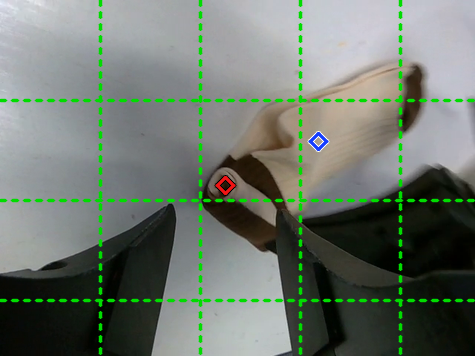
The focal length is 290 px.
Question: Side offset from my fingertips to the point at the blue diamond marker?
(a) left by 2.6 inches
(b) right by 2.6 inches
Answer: (b) right by 2.6 inches

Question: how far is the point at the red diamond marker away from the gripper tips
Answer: 1.3 inches

